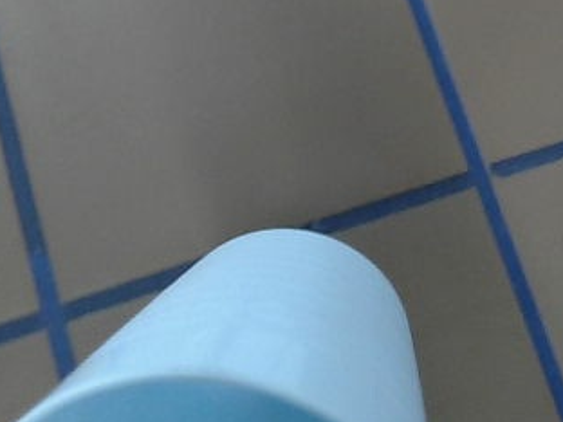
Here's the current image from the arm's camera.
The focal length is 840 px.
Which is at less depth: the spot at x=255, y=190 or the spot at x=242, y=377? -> The spot at x=242, y=377.
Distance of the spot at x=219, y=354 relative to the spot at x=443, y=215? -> Around 346 mm.
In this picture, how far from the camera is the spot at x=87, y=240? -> Around 446 mm.
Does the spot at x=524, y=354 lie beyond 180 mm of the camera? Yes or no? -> Yes.
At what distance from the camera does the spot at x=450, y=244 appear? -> Around 455 mm.
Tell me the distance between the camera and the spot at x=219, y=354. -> Around 126 mm.
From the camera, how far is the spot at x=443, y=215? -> Around 458 mm.
